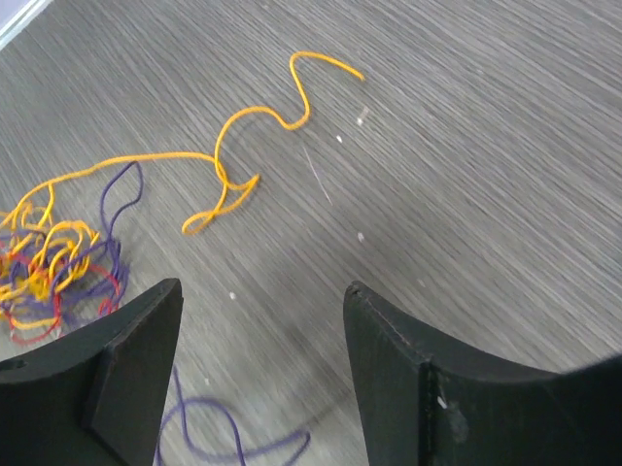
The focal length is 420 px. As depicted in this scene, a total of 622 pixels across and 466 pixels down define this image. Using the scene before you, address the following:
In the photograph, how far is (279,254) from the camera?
0.724ft

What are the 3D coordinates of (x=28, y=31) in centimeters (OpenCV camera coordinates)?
(-21.3, -15.3, 29.6)

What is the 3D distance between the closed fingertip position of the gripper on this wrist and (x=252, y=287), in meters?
0.072

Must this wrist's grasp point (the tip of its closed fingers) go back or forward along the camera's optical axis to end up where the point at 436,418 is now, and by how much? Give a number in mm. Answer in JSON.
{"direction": "back", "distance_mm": 77}

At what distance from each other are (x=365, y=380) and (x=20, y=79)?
0.321 metres

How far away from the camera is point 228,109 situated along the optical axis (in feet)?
0.816

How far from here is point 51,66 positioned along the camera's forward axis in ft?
0.928

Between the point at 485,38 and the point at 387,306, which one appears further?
the point at 485,38

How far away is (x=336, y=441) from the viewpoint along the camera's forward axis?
0.637 ft

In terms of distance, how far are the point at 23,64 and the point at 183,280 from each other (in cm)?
21.5

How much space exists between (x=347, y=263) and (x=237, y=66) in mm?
139

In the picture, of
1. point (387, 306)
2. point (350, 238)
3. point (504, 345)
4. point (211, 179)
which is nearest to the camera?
point (387, 306)

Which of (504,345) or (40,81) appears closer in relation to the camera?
(504,345)

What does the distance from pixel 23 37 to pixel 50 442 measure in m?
0.347

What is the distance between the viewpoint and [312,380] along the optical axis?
202 mm

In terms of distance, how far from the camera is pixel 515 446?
5.5cm

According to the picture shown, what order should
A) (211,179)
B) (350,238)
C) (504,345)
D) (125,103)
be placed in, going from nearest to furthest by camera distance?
1. (504,345)
2. (350,238)
3. (211,179)
4. (125,103)

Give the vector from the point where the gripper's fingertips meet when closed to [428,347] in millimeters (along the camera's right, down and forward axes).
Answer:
(42, 3, -60)

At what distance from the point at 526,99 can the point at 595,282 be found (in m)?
0.093

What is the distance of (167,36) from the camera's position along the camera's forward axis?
0.888 feet

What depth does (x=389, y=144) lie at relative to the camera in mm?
226

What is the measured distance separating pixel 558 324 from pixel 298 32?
20.7 centimetres

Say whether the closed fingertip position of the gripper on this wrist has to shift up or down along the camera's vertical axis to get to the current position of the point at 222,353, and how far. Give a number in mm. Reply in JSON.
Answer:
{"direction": "down", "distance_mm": 42}

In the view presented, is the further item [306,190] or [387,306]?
[306,190]

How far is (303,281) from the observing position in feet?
0.706

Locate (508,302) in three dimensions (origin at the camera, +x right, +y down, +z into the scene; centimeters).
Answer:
(8.8, 3.1, 19.8)

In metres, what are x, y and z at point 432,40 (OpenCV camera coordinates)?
(0.066, -0.105, 0.238)
